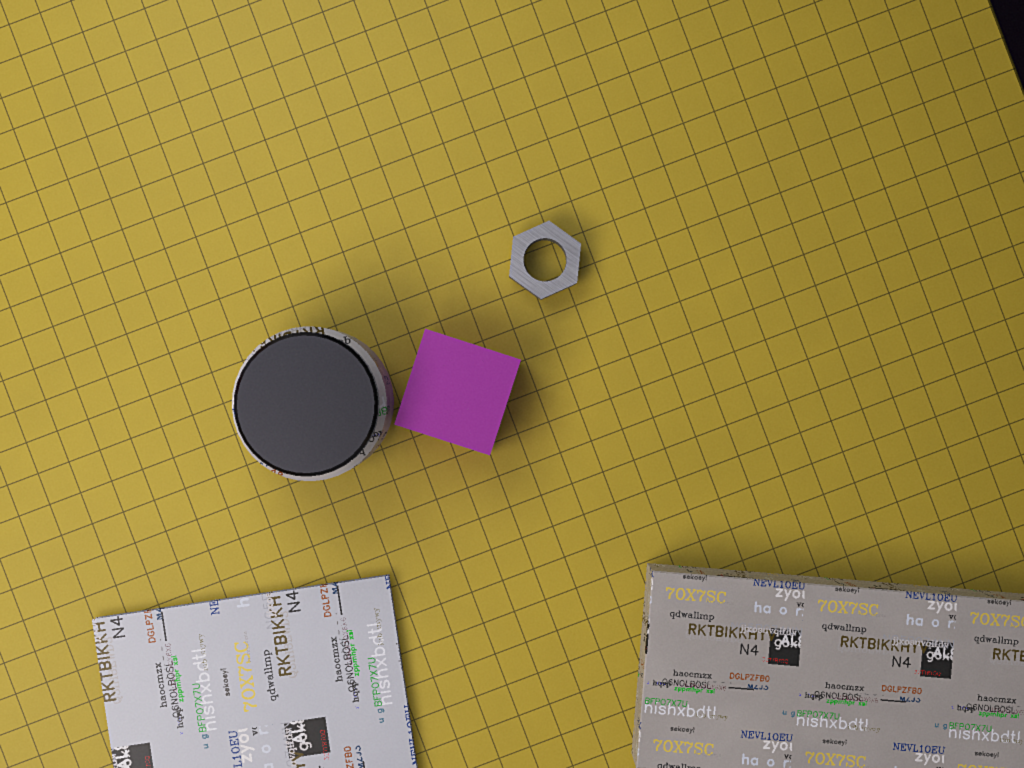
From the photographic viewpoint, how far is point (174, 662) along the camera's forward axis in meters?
1.188

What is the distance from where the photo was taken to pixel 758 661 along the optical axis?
1151mm

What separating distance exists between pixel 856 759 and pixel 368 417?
329 mm

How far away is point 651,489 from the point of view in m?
1.198

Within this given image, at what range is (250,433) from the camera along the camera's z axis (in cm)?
110.3

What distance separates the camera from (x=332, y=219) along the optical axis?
1.197 meters

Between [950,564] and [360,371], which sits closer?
[360,371]

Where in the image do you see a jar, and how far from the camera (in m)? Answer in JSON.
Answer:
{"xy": [312, 403], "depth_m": 1.103}

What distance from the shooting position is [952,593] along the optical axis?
116.1 centimetres

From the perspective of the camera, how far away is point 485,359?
1.142 meters

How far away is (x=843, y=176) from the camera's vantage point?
119.7 centimetres

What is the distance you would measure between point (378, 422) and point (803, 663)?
26.9cm

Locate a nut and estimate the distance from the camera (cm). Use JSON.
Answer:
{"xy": [559, 239], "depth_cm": 117.7}

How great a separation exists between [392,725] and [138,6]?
0.435 m

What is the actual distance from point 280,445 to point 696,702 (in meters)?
0.270

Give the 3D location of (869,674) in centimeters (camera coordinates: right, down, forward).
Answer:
(19.7, 16.0, 115.1)

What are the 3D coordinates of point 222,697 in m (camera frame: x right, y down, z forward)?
(-0.165, 0.178, 1.188)

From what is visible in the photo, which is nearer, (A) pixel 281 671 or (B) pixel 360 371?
(B) pixel 360 371

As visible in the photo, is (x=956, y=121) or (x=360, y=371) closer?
(x=360, y=371)
